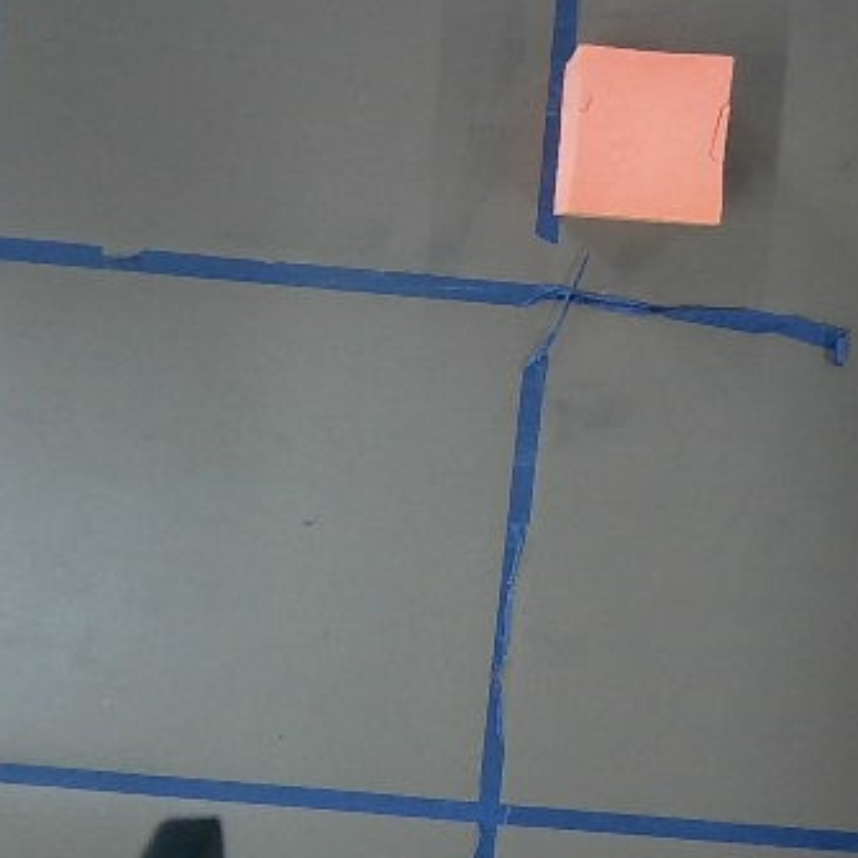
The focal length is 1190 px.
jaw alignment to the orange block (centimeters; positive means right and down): [+4, -14]
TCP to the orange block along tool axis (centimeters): 30
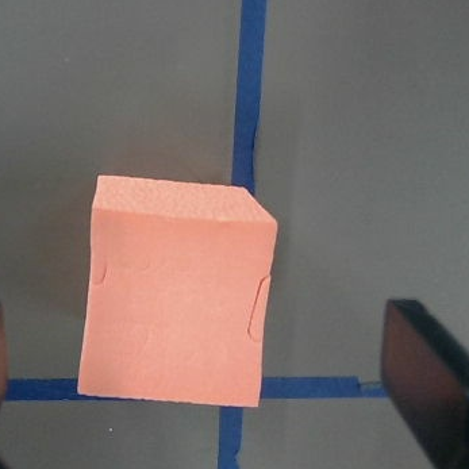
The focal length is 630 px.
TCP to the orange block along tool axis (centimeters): 4
